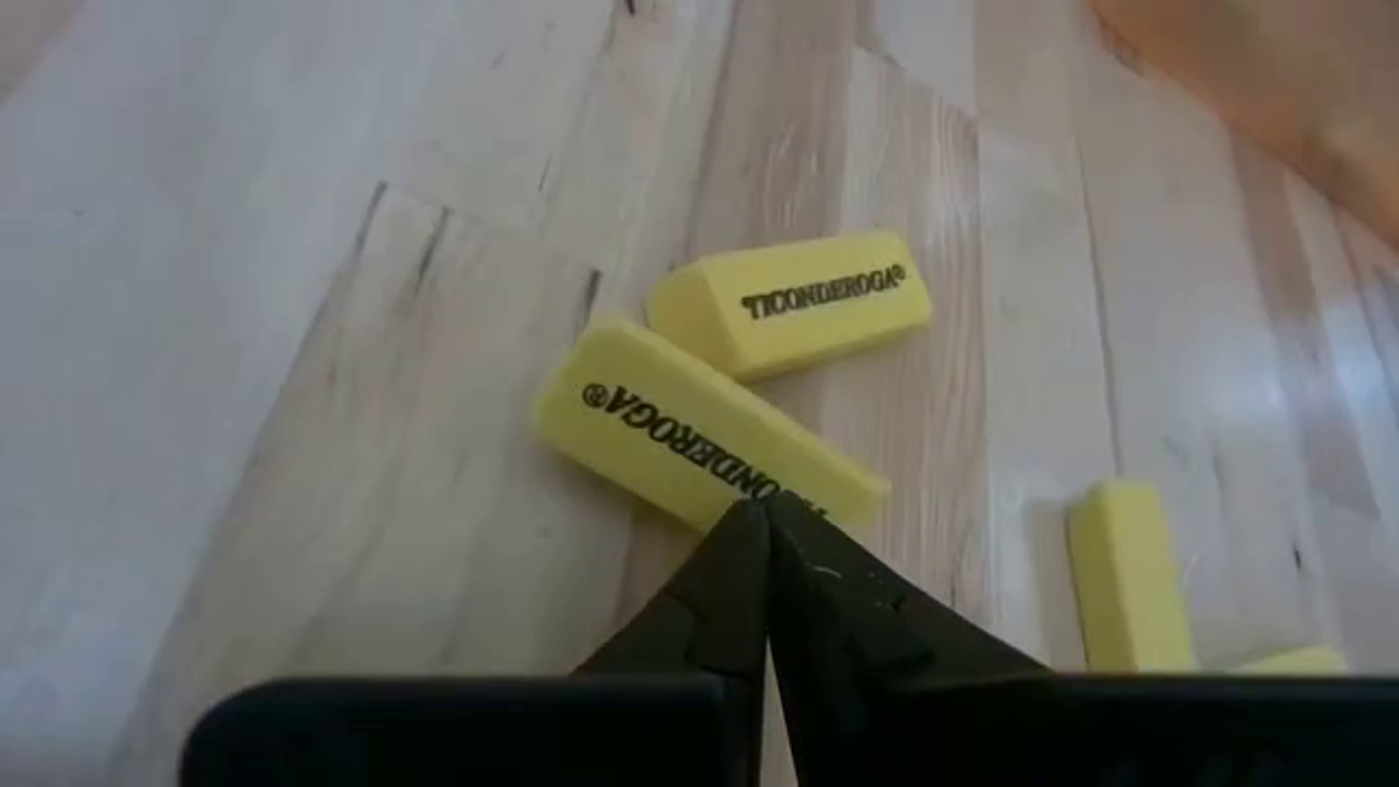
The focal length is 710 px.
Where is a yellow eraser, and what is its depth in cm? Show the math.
Location: (766, 309)
Edges: (773, 247), (802, 364)
Span in the image = sqrt((802 - 773)^2 + (364 - 247)^2) = 121 px
Physical span: about 2.3 cm
Depth = focal length * physical span / span in the image = 710 * 2.3 / 121 = 13.5 cm
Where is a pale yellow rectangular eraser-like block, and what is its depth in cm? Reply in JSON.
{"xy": [1133, 615], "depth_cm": 14.8}
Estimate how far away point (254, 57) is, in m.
0.113
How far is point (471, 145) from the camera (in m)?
0.125
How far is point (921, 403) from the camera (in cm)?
15.5
